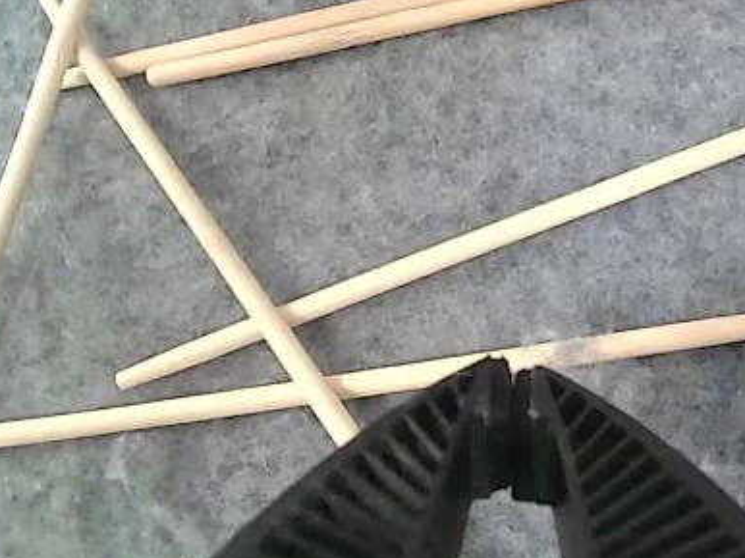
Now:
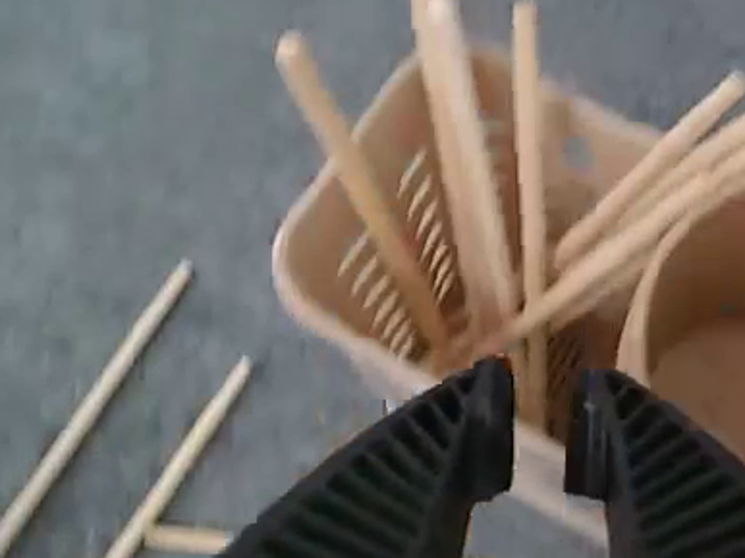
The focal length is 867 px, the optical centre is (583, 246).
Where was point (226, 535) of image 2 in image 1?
[137, 42]
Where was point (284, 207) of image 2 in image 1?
out of view
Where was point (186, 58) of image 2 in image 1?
out of view
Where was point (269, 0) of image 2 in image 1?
out of view
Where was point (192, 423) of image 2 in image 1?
out of view
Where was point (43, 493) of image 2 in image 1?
out of view
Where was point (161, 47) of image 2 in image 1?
out of view
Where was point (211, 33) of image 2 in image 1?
out of view
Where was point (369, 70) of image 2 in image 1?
out of view
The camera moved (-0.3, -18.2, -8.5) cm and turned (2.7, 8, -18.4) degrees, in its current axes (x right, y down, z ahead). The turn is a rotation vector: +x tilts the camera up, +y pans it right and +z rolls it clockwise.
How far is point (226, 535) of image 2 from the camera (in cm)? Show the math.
Match in image 1: (137, 42)
Lens distortion: small
Corrected for the turn = (137, 42) rotated by (-2.7, -8, 18.4) degrees = (71, -89)
Shift in y = -89 - 535 = -624 px
Pixels from centre = -89 - 246 = -335 px
Depth = (focal length * move down - pixels from centre * move ahead) / shift = (867 * (-18.2) - (-335) * (-8.5)) / (-624) = (-15779.4 - 2847.5) / (-624) = -18626.9 / (-624) = 29.9 cm
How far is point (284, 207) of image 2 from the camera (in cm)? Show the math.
Match in image 1: out of view, so can't triangulate
Depth by eye: about 35.0 cm
